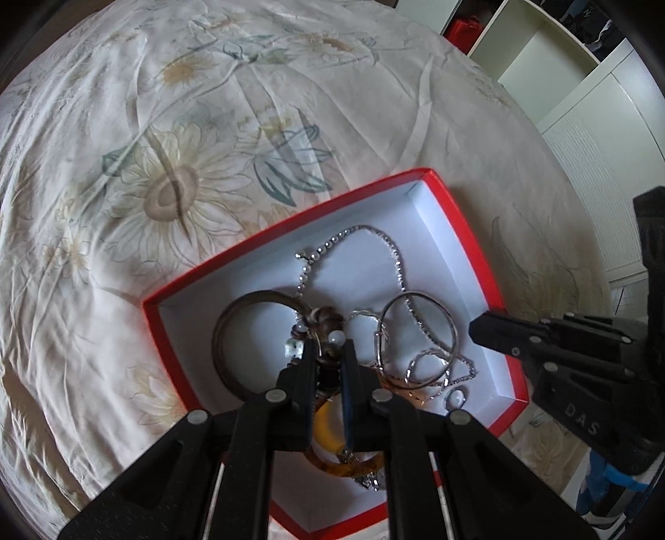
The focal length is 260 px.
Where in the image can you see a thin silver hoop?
(453, 328)

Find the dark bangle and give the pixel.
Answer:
[233, 328]

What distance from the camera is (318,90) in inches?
7.95

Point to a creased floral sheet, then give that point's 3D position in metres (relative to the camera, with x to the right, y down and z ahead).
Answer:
(175,187), at (-0.120, -0.072, 0.163)

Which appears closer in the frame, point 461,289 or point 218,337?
point 218,337

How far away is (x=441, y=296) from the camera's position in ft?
0.593

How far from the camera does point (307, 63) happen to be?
215 mm

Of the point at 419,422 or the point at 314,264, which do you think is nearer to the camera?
the point at 419,422

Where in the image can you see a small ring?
[455, 399]

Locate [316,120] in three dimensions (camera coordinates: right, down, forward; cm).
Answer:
(-1.1, -13.9, 19.2)

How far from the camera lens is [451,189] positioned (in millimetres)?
202

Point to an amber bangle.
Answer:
[328, 424]

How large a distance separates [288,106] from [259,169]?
0.257 ft

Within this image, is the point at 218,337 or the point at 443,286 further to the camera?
the point at 443,286

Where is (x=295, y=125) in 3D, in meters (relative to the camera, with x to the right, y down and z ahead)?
(-0.029, -0.132, 0.188)

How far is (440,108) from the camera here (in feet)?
0.724

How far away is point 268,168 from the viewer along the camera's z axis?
6.92 inches

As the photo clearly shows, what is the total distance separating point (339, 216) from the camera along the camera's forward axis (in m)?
0.163

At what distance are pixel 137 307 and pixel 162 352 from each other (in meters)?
0.048

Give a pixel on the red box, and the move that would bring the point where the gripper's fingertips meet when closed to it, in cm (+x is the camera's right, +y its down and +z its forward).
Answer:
(287, 224), offset (-2.3, -6.5, 0.9)

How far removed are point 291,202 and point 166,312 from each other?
0.114m

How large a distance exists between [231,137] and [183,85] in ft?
0.422

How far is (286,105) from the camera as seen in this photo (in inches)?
7.60
